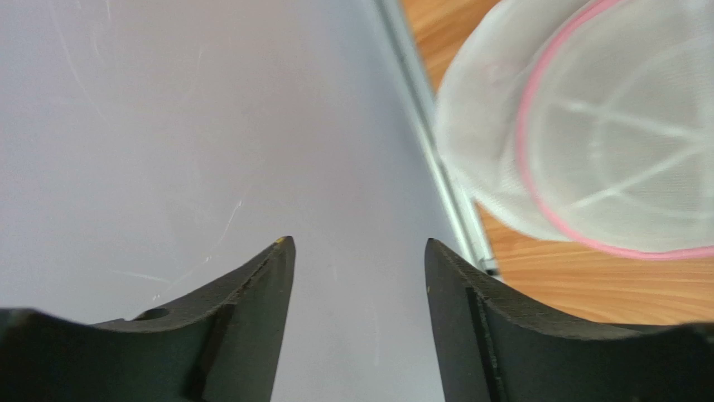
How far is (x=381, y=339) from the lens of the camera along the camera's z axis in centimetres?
29.8

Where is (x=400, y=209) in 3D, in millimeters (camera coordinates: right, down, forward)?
(36, 5, 340)

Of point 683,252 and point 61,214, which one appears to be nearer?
point 61,214

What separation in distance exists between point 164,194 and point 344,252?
0.448 feet

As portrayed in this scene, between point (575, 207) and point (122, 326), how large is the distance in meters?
0.247

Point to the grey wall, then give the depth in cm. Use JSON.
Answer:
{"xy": [168, 125], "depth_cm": 21.0}

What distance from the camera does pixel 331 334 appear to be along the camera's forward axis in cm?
26.6

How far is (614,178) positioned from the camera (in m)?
0.215

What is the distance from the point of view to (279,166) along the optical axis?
0.854 ft

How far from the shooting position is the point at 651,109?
0.198m

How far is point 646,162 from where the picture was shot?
205 millimetres

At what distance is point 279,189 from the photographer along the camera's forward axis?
25.7cm

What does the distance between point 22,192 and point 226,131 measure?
10.7cm

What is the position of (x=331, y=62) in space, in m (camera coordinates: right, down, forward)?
(-0.027, -0.123, 0.312)

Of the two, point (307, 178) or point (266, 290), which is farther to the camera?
point (307, 178)

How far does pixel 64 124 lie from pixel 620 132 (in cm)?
29.6

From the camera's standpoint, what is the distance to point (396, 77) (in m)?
0.330

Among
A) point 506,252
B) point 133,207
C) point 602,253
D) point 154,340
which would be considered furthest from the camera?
point 506,252
